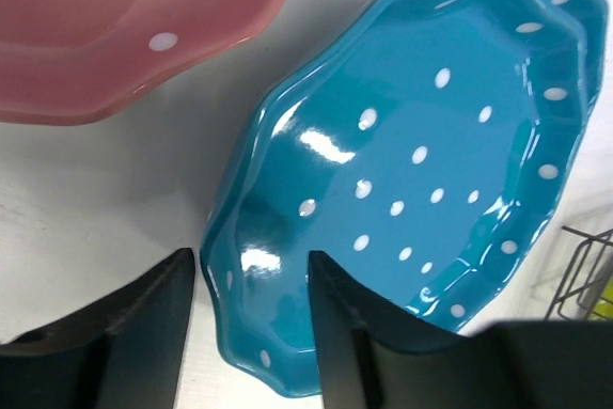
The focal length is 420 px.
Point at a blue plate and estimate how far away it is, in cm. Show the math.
Position in the image: (412, 154)
Opposite edges: (218, 335), (580, 25)
Apparent size = √((580 − 218)² + (335 − 25)²) = 477 px
Actual size ≈ 19.0 cm
Depth = focal length × actual size ÷ apparent size = 420 × 19.0 ÷ 477 = 16.7 cm
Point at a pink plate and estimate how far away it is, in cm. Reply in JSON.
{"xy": [49, 34], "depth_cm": 10.2}
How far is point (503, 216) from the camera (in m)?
0.232
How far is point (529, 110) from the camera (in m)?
0.204
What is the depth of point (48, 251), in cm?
15.9
